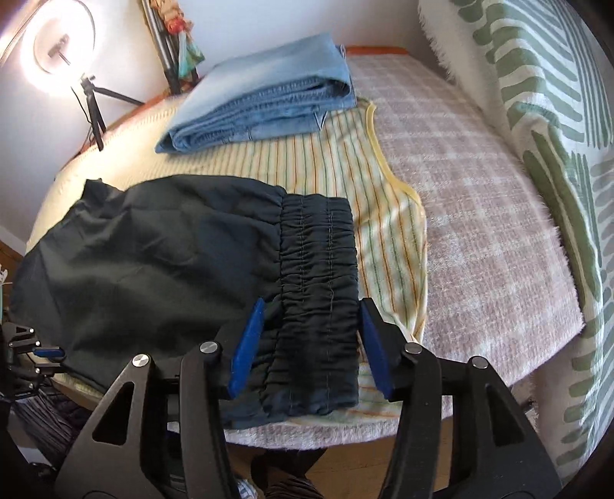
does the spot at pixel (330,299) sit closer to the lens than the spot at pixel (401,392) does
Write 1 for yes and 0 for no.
0
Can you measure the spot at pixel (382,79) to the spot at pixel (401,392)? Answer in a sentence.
The actual distance between the spot at pixel (382,79) and the spot at pixel (401,392) is close to 41.0 centimetres.
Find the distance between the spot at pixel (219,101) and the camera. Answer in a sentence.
The camera is separated from the spot at pixel (219,101) by 24.0 centimetres.
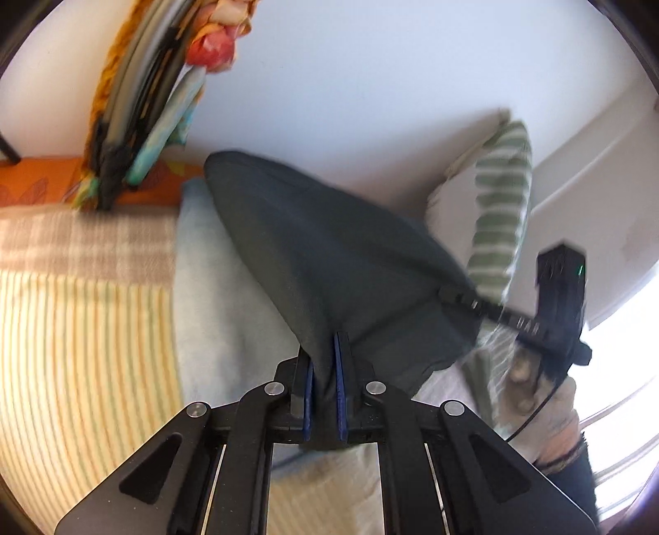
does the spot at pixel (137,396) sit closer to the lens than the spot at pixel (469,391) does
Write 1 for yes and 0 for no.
1
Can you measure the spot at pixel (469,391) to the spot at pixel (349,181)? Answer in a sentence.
The actual distance between the spot at pixel (469,391) and the spot at pixel (349,181) is close to 49.6 centimetres.
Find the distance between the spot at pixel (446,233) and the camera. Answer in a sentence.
The camera is separated from the spot at pixel (446,233) by 46.5 centimetres.
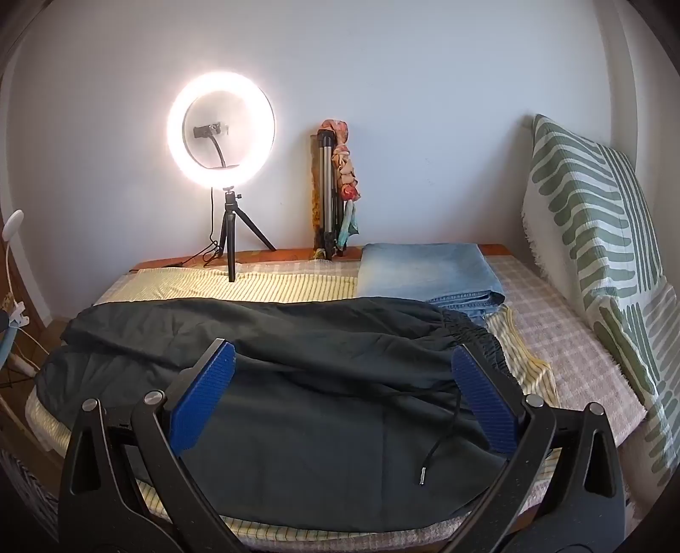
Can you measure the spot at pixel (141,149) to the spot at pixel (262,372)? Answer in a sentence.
The actual distance between the spot at pixel (141,149) and the spot at pixel (262,372) is close to 68.7 centimetres.
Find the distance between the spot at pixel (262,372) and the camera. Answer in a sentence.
The camera is separated from the spot at pixel (262,372) by 32.1 centimetres.
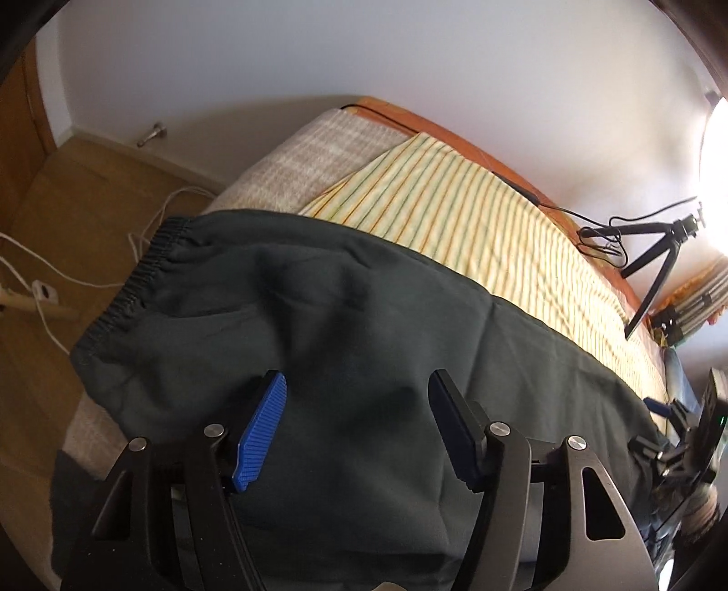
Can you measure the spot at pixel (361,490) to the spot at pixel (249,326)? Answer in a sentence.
The actual distance between the spot at pixel (361,490) and the spot at pixel (249,326) is close to 8.6 centimetres.
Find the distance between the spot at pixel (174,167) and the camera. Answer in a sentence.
The camera is separated from the spot at pixel (174,167) by 51.6 centimetres.
